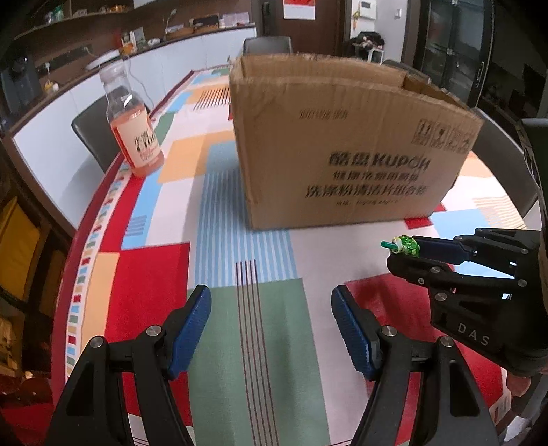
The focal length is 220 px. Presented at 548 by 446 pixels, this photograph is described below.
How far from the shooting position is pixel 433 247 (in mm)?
136

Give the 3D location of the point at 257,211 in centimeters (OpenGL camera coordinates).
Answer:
(-1.5, 1.1, -19.6)

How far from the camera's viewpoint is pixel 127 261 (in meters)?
0.205

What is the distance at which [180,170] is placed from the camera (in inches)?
11.84

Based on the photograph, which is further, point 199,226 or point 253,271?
point 199,226

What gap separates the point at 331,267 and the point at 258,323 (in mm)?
86

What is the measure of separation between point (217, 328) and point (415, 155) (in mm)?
227

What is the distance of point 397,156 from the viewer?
15.2cm

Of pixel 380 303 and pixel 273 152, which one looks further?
pixel 380 303

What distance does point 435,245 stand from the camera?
134mm

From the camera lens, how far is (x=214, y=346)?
0.155 m

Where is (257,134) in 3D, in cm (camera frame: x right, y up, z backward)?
(-1.1, 5.9, -13.5)

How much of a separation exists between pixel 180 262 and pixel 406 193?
244 millimetres

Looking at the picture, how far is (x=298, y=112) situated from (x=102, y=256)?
10.66 inches

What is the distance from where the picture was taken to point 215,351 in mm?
152

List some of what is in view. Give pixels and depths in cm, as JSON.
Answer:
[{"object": "juice bottle", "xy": [136, 131], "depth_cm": 24.5}]

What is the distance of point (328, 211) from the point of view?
0.204 m

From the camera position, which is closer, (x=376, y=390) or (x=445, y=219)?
(x=376, y=390)
